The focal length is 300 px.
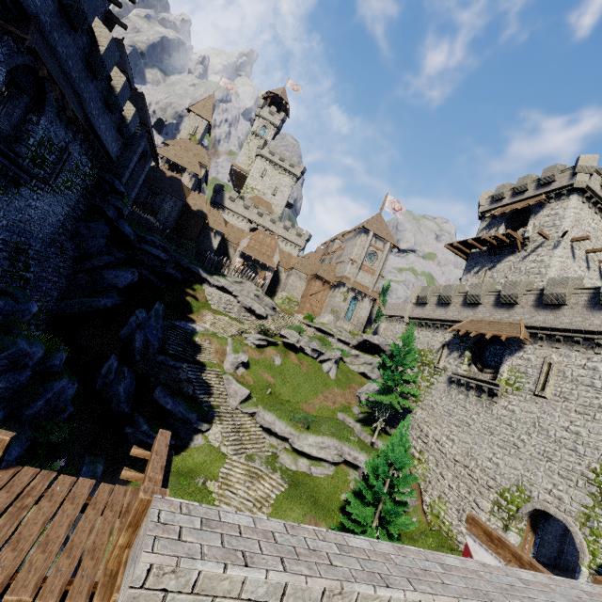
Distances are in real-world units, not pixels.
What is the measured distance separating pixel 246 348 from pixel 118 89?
72.1 feet

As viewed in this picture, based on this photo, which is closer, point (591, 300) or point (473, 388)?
point (591, 300)

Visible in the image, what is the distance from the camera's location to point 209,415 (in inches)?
859

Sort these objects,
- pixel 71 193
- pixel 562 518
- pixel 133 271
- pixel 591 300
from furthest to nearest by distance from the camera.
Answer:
pixel 133 271 → pixel 71 193 → pixel 591 300 → pixel 562 518

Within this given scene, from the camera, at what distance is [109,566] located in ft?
11.2

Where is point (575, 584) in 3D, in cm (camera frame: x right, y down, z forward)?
(541, 560, 594)

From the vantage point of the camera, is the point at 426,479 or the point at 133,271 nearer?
the point at 426,479

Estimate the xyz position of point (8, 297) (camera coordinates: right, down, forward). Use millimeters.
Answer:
(-13152, -148, 13555)

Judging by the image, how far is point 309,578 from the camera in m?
3.29

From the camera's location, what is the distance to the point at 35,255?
1748cm

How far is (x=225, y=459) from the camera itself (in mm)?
20234

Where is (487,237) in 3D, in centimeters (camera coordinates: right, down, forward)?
(2001, -680, 3225)

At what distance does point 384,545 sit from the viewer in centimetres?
455

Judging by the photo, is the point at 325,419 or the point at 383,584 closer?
the point at 383,584

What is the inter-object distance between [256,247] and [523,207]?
33.7m

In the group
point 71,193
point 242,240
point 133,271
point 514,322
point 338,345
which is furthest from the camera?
point 242,240

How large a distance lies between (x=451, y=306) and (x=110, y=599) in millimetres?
29201

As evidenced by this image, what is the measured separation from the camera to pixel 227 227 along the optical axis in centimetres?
4866

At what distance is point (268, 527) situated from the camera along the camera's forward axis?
3855mm

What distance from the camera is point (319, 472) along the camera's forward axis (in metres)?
20.9

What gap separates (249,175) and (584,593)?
231ft

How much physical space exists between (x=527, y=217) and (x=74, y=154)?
40.4 m

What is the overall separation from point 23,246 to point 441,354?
99.7ft
